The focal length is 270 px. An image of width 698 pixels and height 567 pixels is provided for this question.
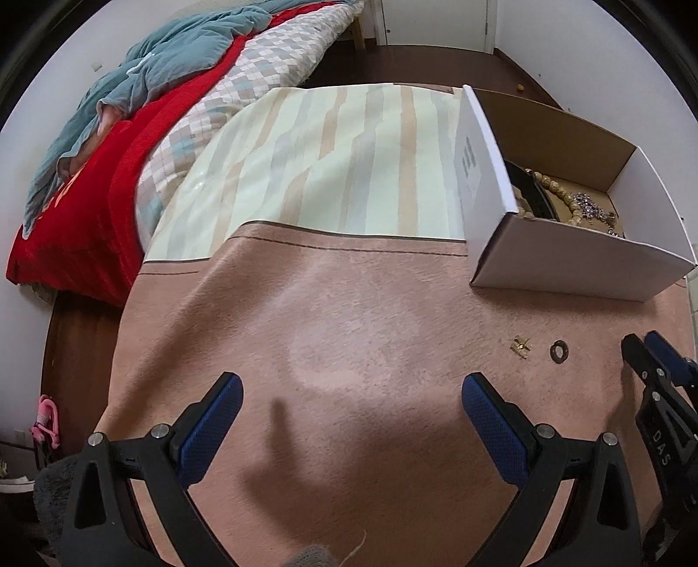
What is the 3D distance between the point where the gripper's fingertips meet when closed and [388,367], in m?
0.023

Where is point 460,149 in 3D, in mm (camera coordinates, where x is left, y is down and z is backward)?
(-78, -104, -159)

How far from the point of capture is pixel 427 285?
0.506 ft

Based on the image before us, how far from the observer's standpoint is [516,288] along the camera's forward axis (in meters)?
0.143

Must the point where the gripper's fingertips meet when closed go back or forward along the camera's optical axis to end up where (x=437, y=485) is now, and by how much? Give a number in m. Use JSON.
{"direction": "back", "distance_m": 0.019}

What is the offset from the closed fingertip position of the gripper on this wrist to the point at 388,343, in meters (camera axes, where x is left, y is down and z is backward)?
(-0.021, -0.008, -0.014)

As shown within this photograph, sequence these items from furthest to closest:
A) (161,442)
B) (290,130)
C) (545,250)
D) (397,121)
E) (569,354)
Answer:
(290,130) > (397,121) > (569,354) > (545,250) > (161,442)

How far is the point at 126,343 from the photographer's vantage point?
0.169 m

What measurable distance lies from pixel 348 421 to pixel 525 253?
12.4cm

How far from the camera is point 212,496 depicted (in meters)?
0.119

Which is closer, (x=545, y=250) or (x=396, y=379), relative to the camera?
(x=545, y=250)

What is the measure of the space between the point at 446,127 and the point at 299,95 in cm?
19.8

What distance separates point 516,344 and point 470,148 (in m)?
0.121

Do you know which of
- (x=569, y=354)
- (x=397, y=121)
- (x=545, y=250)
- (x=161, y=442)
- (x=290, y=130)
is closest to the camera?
(x=161, y=442)

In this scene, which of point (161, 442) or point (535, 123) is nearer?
point (161, 442)

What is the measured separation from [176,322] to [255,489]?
0.116 metres

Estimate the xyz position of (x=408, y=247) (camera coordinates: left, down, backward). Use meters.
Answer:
(-0.036, -0.031, -0.165)

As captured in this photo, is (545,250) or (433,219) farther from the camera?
(433,219)

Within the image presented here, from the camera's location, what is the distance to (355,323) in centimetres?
15.2

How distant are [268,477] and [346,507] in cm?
4.7

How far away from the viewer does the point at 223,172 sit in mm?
220

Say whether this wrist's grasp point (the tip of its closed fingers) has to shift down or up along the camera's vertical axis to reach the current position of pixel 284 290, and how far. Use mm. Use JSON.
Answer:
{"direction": "up", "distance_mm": 38}

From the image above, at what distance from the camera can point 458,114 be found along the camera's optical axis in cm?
20.8

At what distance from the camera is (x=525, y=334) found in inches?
5.26

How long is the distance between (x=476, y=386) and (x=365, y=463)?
7.1 centimetres

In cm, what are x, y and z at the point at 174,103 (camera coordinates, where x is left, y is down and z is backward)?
(26.2, -28.6, -25.2)

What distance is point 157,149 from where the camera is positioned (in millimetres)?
222
